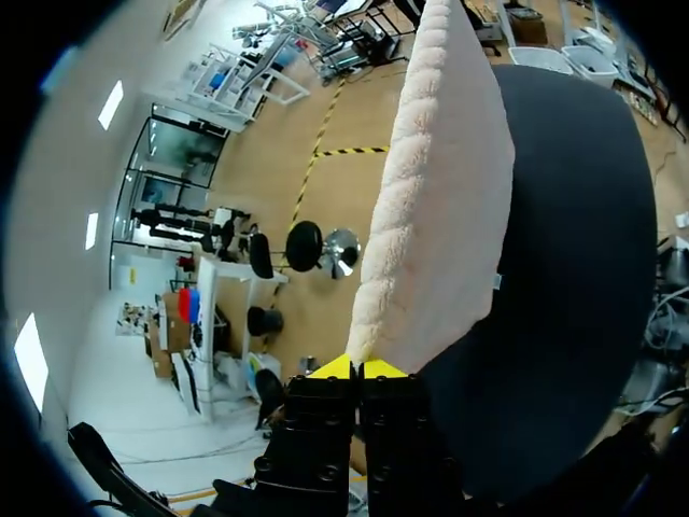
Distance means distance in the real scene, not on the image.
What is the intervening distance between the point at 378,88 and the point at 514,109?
1615 millimetres

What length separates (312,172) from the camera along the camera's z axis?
70.35 inches

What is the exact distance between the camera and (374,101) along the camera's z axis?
150.6cm

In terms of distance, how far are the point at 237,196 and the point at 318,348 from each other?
2.248 m

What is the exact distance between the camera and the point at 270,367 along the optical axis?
63.04 inches

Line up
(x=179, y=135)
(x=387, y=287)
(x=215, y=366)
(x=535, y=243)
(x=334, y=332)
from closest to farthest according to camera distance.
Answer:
(x=387, y=287) < (x=535, y=243) < (x=334, y=332) < (x=215, y=366) < (x=179, y=135)

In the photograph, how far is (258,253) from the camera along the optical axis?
1184 millimetres

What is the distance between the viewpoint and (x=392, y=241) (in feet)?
0.340

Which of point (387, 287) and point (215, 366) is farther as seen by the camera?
point (215, 366)

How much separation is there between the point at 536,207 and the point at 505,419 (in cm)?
43.5

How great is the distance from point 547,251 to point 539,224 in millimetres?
54

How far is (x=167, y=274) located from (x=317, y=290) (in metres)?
3.369

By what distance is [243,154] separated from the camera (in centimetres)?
273.6

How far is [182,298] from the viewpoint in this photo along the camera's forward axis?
4.275 feet

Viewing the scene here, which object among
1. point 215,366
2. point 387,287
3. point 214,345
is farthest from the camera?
point 214,345

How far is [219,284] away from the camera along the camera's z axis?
8.293 ft

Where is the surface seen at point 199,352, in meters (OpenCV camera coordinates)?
(-1.119, 0.626, 1.302)

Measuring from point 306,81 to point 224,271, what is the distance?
2.549 m

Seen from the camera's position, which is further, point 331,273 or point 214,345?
point 214,345

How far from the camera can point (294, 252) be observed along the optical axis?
4.195 ft

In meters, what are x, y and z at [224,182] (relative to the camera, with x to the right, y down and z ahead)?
(-2.034, -1.328, 3.017)

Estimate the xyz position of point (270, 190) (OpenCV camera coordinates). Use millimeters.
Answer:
(-844, -782, 2135)

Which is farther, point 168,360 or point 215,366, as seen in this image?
point 215,366
